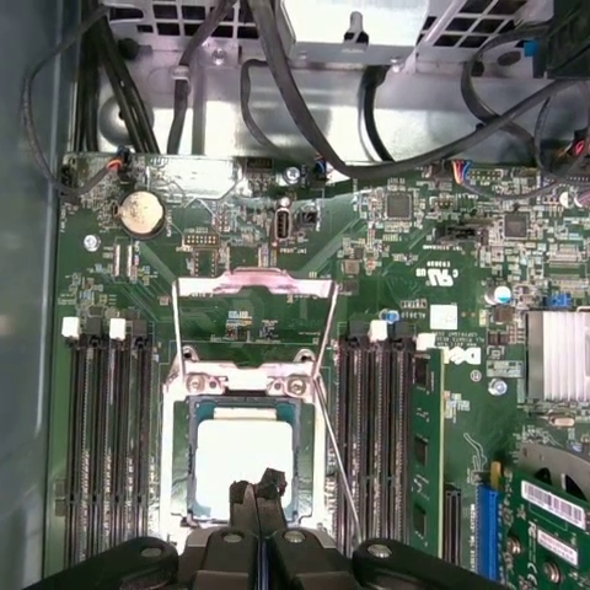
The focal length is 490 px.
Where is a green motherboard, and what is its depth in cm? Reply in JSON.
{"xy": [272, 294], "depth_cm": 23.6}
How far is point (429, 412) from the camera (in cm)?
20.8
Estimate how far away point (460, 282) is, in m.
0.235
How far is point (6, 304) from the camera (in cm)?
18.6
